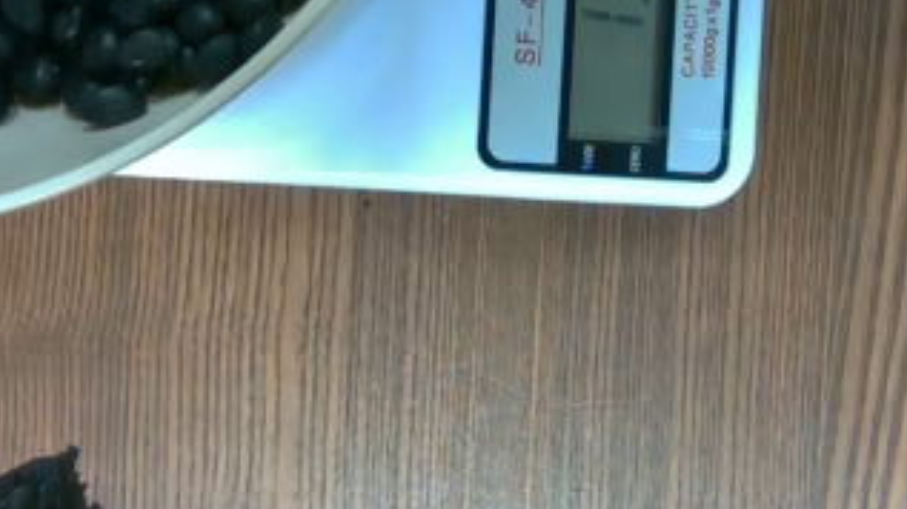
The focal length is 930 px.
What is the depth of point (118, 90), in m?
0.17
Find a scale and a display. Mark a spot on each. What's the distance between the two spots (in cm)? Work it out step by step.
Scale: pixel (536, 72), depth ≈ 20.0 cm
Display: pixel (613, 115), depth ≈ 20.3 cm
Difference across the image ≈ 1.9 cm
Depth difference = 20.3 - 20.0 = 0.3 cm
Distance = √(difference across the image² + depth difference²) = √(1.9² + 0.3²) = 1.9 cm
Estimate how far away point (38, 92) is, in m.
0.17
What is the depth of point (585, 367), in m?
0.22
